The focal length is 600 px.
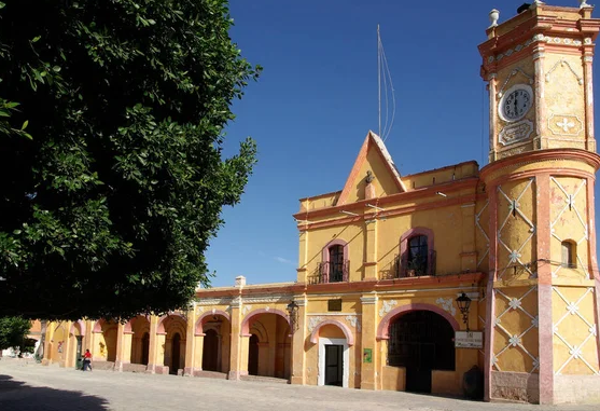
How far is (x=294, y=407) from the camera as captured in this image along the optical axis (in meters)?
16.6

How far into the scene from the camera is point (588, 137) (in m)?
18.3

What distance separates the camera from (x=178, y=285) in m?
8.62

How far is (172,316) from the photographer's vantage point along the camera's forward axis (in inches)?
1331

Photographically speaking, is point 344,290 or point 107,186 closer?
point 107,186

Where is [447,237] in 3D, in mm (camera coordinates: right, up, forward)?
(5282, -1157, 21400)

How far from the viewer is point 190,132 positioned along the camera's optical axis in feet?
24.0

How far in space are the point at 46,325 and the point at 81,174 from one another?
4233cm

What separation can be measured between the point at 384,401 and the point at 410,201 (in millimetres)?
7842

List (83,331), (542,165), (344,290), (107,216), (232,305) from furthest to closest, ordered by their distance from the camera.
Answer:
(83,331)
(232,305)
(344,290)
(542,165)
(107,216)

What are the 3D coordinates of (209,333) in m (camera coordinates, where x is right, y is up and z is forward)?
(-5.17, -7.33, 34.13)

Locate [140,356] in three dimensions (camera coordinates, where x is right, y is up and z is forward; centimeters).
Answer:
(-1021, -966, 3820)

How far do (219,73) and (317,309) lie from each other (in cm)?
1861

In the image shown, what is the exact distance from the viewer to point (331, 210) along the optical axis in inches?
1014

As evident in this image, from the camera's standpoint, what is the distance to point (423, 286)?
70.7 ft

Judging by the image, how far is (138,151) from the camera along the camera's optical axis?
255 inches

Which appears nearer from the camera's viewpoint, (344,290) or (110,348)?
(344,290)

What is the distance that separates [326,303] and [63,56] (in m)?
20.5

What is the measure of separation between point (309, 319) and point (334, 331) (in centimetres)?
135

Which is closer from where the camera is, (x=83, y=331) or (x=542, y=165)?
(x=542, y=165)

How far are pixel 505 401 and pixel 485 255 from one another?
186 inches

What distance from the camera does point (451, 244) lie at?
21.2 metres

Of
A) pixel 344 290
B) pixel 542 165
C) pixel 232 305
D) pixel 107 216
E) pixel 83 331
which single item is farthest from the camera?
pixel 83 331
